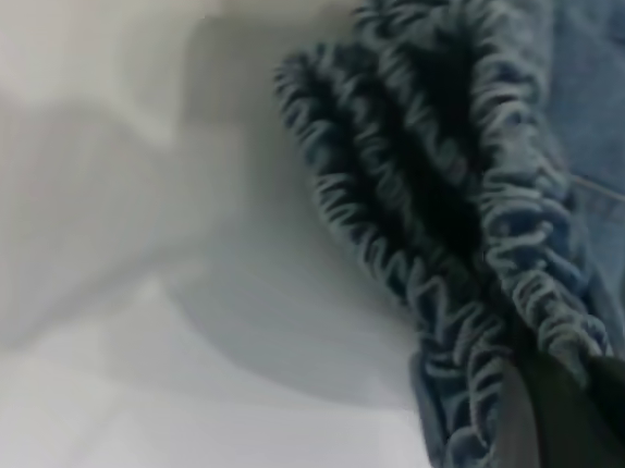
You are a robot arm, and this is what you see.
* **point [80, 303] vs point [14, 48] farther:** Point [80, 303]
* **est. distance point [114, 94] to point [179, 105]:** 1.8 centimeters
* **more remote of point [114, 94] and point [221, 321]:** Point [221, 321]
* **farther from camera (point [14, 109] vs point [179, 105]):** Point [179, 105]
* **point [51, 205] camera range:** 16.8 centimeters
